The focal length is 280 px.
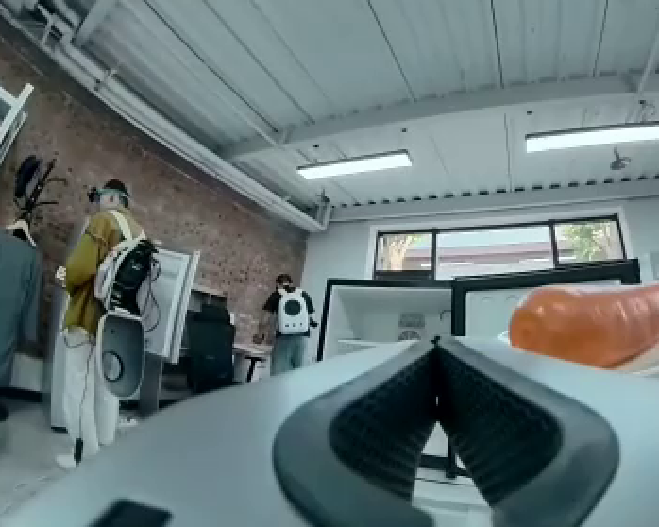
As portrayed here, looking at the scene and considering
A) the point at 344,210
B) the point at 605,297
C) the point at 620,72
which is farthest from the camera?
the point at 344,210

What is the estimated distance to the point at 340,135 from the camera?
96.04 inches

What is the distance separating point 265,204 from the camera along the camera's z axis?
3.967 metres

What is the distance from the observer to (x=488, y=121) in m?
2.037

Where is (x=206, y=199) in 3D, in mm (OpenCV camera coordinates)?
(-1464, -699, 3413)

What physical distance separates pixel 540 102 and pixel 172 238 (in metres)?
3.690

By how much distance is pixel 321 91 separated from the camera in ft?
7.232

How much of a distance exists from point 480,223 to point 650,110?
2.565 m

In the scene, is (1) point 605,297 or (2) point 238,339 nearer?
(1) point 605,297

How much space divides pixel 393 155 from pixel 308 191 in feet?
6.922

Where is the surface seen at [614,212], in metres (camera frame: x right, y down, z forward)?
(3.572, -0.496, 2.410)

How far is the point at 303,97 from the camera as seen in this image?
2.324 meters

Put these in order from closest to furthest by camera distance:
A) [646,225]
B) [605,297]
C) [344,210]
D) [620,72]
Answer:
[605,297]
[620,72]
[646,225]
[344,210]

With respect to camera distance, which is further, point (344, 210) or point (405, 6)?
point (344, 210)

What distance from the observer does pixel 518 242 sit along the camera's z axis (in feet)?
10.675

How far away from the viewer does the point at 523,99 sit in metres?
1.490

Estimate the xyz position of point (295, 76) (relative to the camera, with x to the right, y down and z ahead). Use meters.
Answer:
(-0.366, -1.487, 2.099)

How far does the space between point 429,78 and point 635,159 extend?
2630 millimetres

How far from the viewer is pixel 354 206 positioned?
14.659ft

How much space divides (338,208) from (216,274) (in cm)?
207.9

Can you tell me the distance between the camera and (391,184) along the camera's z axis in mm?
3559

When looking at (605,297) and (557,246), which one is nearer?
(605,297)

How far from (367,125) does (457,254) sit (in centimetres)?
237.1
